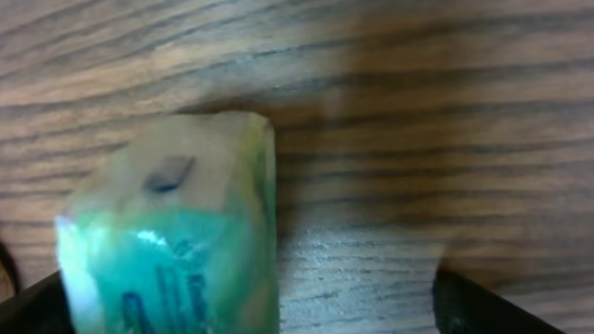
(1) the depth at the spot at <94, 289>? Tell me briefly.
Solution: The spot at <94, 289> sits about 6.1 cm away.
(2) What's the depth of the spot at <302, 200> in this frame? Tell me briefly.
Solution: The spot at <302, 200> sits about 9.6 cm away.
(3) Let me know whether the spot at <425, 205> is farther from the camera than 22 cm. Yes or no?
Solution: No
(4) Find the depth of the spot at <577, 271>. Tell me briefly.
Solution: Approximately 9.5 cm.
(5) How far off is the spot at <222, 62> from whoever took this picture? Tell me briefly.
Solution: It's about 8.5 cm away.
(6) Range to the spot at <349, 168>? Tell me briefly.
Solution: Somewhere near 9.1 cm.
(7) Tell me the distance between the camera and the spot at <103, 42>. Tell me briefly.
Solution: Around 8.5 cm.
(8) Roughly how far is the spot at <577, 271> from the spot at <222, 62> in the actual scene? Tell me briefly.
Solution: 10.1 cm
